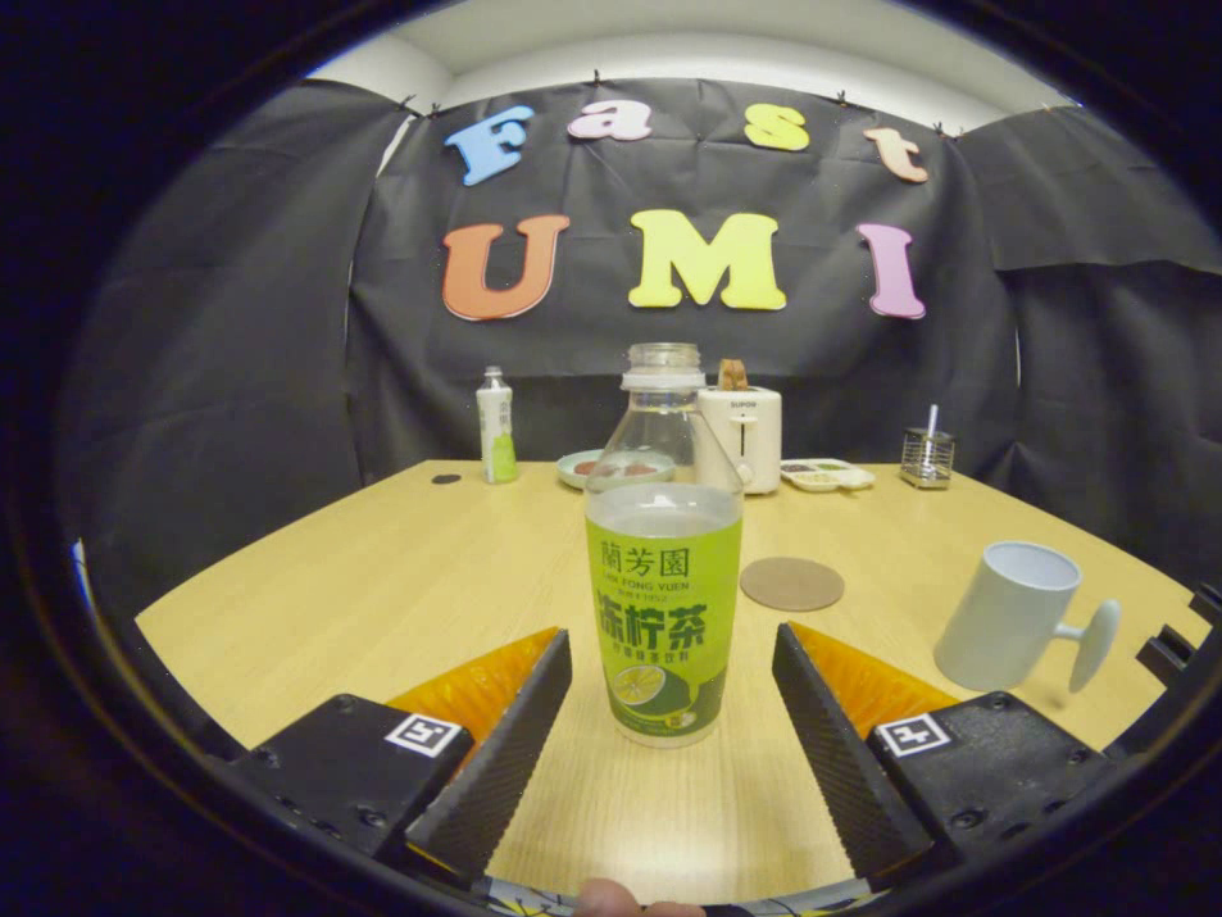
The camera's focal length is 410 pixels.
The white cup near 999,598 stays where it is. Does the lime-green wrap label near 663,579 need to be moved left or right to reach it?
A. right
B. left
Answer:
A
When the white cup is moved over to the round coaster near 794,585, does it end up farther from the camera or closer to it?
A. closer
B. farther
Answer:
B
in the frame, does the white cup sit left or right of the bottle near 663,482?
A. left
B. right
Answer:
B
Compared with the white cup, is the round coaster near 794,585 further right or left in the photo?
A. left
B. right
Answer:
A
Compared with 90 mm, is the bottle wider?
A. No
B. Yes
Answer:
A
